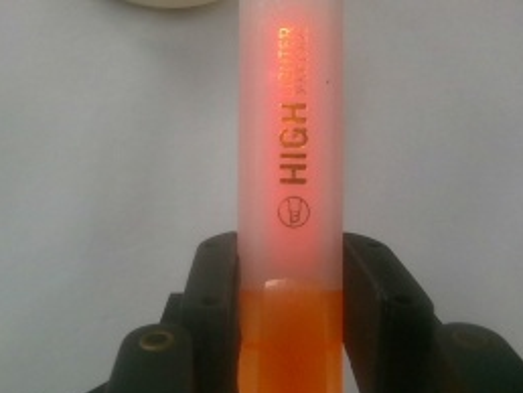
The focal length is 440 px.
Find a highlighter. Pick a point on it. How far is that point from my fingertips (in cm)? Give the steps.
Where the fingertips would meet: at (287, 268), depth ~ 11.2 cm
Highlighter: at (290, 33), depth ~ 8.5 cm
Ahead = object depth - fingertip depth = 8.5 - 11.2 = -2.7 cm
Right of the fingertips ~ -0.2 cm
Down from the fingertips ~ -4.7 cm
Straight-line distance = sqrt(ahead**2 + right**2 + down**2) = sqrt((-2.7)**2 + (-0.2)**2 + (-4.7)**2) = 5.4 cm
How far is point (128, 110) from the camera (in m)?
0.173
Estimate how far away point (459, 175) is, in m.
0.182
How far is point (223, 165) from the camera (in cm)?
17.3
